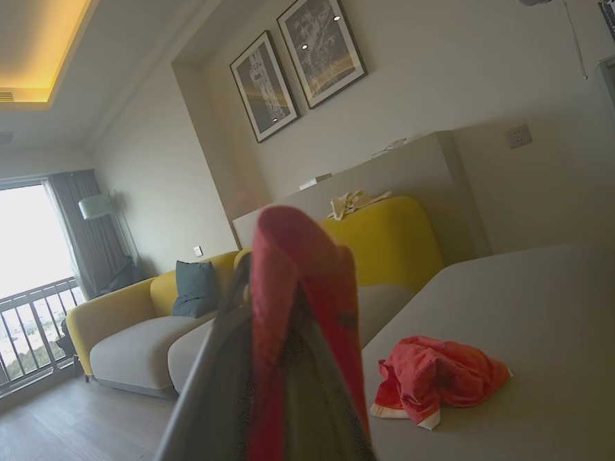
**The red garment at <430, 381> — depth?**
53.7 centimetres

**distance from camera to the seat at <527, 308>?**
76.3 centimetres

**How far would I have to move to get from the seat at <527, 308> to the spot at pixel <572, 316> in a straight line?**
9.4 centimetres

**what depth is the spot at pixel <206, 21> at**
201.5 centimetres

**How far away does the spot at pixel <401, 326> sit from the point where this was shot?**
90.1 centimetres

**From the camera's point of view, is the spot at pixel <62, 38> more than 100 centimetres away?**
Yes

